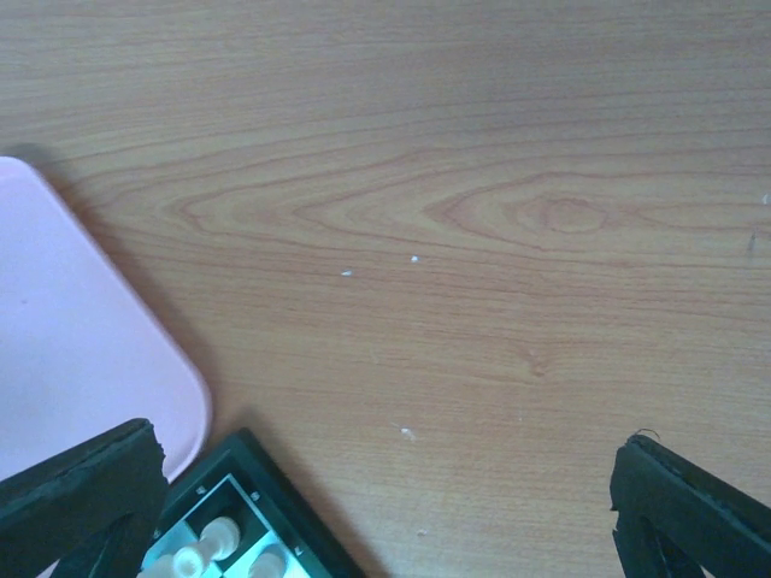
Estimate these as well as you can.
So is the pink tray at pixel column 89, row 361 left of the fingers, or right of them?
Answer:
It's left for the pink tray at pixel column 89, row 361.
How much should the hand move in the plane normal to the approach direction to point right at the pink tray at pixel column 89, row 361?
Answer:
It's 6.6 in left and 3.1 in down in the gripper's frame.
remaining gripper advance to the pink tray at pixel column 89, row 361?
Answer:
About 5.6 in along the axis.
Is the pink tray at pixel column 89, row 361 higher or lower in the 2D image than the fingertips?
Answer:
In the 2D image, the pink tray at pixel column 89, row 361 appears higher than the fingertips.
